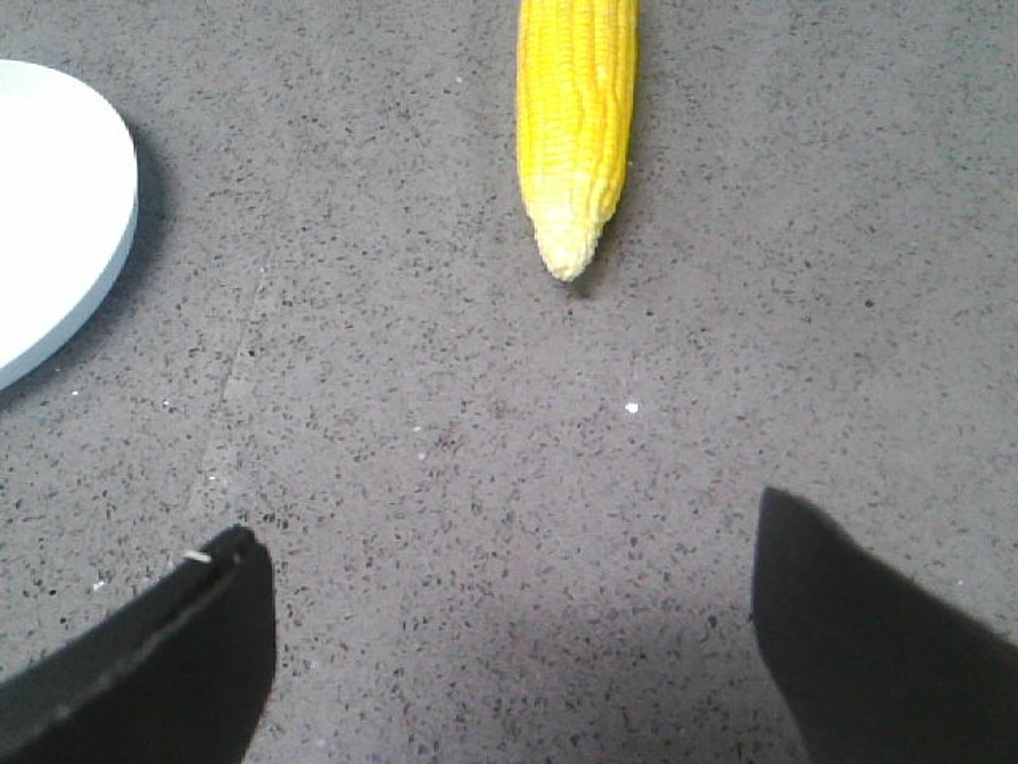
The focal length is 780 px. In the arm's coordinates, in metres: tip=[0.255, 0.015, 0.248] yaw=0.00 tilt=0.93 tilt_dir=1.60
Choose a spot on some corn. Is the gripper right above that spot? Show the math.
Corn: at (578, 43)
Going straight down, the gripper lands at: (543, 722)
Gap right in the image ≈ 0.024 m
Gap up in the image ≈ 0.238 m
Image right, in the arm's axes = (cos(yaw), sin(yaw)) = (cos(0.00), sin(0.00)) = (1.000, 0.000)
Image up, in the arm's axes = (-sin(yaw), cos(yaw)) = (0.000, 1.000)
Move = gap right × image right + gap up × image up = 0.024 × (1.000, 0.000) + 0.238 × (0.000, 1.000) = (0.024, 0.238) m
New position = tip + move = (0.255, 0.015) + (0.024, 0.238) = (0.279, 0.253) m
Length of the move = √(0.024² + 0.238²) = 0.239 m
Lined up (within 0.02 m)? 0.239 ≥ 0.02, so no
